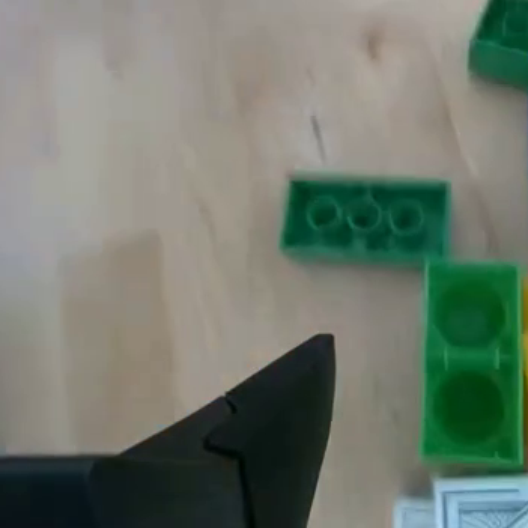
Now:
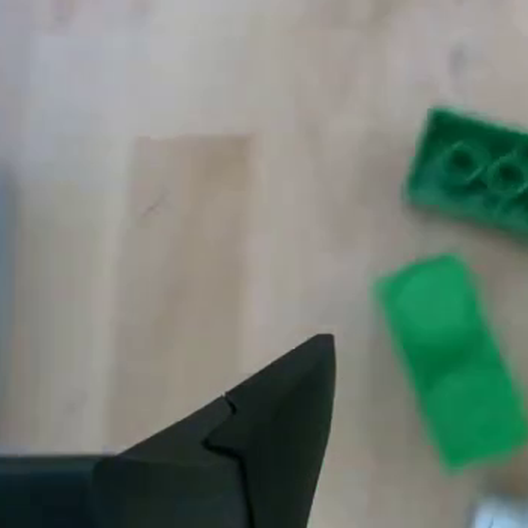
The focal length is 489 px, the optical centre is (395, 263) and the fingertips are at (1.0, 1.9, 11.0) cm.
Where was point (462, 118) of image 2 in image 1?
[316, 178]
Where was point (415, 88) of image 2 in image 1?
[281, 158]
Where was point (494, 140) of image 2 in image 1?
[348, 190]
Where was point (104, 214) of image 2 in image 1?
[44, 327]
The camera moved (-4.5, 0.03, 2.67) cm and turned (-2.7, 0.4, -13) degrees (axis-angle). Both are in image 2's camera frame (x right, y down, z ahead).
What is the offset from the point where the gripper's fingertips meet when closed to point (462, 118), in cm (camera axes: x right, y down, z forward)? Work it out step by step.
Same point in image 1: (316, 178)
Lens distortion: small
Corrected for the turn = (316, 178) rotated by (2.7, -0.4, 13) degrees = (336, 138)
Parallax in x = 336 − 462 = -126 px
Pixels from centre = 336 − 395 = -59 px
Depth = (focal length × move right − pixels from centre × move ahead) ÷ parallax = (489 × (-4.5) − (-59) × 2.67) ÷ (-126) = (-2200.5 − (-157.53)) ÷ (-126) = -2042.97 ÷ (-126) = 16.2 cm
Right of the camera = (x − centre x) × depth ÷ focal length = (462 − 395) × 16.2 ÷ 489 = 2.2 cm
Down from the camera = (y − centre y) × depth ÷ focal length = (118 − 263) × 16.2 ÷ 489 = -4.8 cm
Offset = (right, down, depth) − fingertips = (2.2, -4.8, 16.2) − (1.0, 1.9, 11.0) = (1.2, -6.7, 5.2) cm
Would closing now pinch that exact spot? no
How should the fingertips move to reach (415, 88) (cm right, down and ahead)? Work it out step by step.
Same point in image 1: (281, 158)
Lens distortion: small
Corrected for the turn = (281, 158) rotated by (2.7, -0.4, 13) degrees = (306, 110)
Parallax in x = 306 − 415 = -109 px
Pixels from centre = 306 − 395 = -89 px
Depth = (focal length × move right − pixels from centre × move ahead) ÷ parallax = (489 × (-4.5) − (-89) × 2.67) ÷ (-109) = (-2200.5 − (-237.63)) ÷ (-109) = -1962.87 ÷ (-109) = 18.0 cm
Right of the camera = (x − centre x) × depth ÷ focal length = (415 − 395) × 18.0 ÷ 489 = 0.7 cm
Down from the camera = (y − centre y) × depth ÷ focal length = (88 − 263) × 18.0 ÷ 489 = -6.4 cm
Offset = (right, down, depth) − fingertips = (0.7, -6.4, 18.0) − (1.0, 1.9, 11.0) = (-0.3, -8.3, 7.0) cm
Would closing now pinch that exact spot? no
